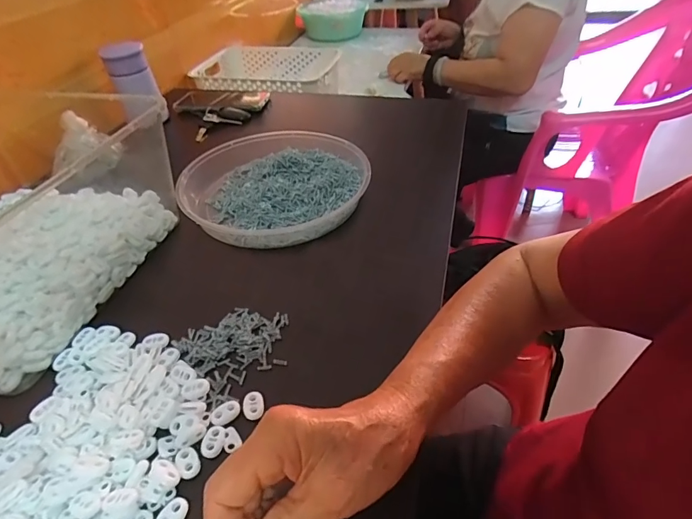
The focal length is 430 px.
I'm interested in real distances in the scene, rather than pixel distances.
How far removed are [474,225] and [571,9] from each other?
23.39 inches

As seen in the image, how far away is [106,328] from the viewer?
404 mm

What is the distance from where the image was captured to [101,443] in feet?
1.010

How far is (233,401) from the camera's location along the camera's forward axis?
340mm

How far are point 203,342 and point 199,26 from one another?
4.595 feet

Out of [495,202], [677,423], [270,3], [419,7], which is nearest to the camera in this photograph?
[677,423]

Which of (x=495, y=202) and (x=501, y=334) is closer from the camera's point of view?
(x=501, y=334)

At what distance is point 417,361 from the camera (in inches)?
10.81

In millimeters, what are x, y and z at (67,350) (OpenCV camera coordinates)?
(-246, 80, 388)

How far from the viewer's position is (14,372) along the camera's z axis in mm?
367

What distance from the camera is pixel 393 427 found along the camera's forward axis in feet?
0.751

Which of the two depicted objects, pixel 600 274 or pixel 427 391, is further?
pixel 600 274

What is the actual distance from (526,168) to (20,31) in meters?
1.088

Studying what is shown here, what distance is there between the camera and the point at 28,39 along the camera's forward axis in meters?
0.626

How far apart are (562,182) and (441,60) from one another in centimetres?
48.0

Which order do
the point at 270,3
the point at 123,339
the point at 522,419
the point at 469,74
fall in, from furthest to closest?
the point at 270,3 → the point at 469,74 → the point at 522,419 → the point at 123,339

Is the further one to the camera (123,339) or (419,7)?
(419,7)

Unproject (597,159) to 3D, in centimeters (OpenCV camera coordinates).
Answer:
(75.1, -30.0, 126.7)

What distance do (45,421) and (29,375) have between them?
7.5 cm

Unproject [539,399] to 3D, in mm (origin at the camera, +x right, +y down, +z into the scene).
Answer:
(362, 260, 801)

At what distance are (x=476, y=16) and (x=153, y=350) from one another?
1.090 m

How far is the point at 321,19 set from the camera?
1.392 meters

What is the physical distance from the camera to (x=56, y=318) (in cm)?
38.9
